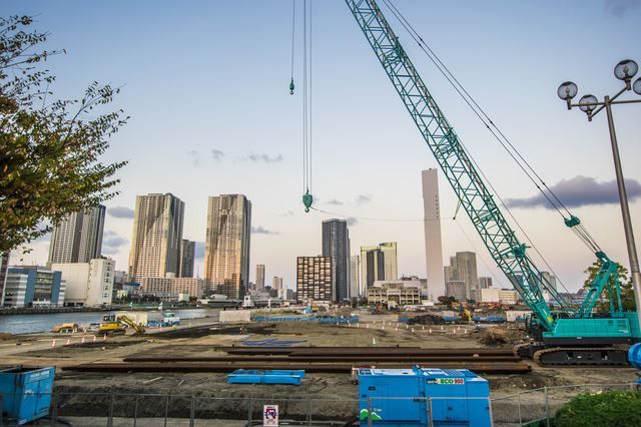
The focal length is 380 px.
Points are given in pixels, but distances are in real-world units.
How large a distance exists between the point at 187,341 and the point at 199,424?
32398 millimetres

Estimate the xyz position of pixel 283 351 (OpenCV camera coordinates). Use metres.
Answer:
(-3.26, 12.26, 34.12)

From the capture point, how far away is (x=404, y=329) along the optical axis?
6456 centimetres

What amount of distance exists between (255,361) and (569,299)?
32.1 meters

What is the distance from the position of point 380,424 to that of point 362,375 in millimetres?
1893

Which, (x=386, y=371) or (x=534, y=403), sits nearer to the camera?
(x=386, y=371)

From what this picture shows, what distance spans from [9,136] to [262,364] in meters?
21.9

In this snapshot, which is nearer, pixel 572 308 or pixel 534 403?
pixel 534 403

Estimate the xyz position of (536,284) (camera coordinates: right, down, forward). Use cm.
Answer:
(2098, 686, 3725)

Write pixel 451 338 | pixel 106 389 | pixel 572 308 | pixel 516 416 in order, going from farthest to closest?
1. pixel 451 338
2. pixel 572 308
3. pixel 106 389
4. pixel 516 416

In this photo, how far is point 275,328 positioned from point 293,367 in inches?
1562

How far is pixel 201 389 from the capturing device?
71.8 ft

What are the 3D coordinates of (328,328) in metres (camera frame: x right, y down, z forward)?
(1.28, 19.47, 65.06)

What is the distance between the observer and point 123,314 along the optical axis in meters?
61.2

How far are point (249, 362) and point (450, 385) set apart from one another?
18.3 metres

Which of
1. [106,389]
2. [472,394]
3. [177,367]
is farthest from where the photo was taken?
[177,367]

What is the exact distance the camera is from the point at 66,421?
1667 centimetres

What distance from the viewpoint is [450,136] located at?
1677 inches

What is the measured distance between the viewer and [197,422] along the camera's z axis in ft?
55.7

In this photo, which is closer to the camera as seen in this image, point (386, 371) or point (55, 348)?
point (386, 371)

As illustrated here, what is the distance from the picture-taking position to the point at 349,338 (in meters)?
48.8

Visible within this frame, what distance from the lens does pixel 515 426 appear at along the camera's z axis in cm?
1641

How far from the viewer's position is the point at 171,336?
51906mm
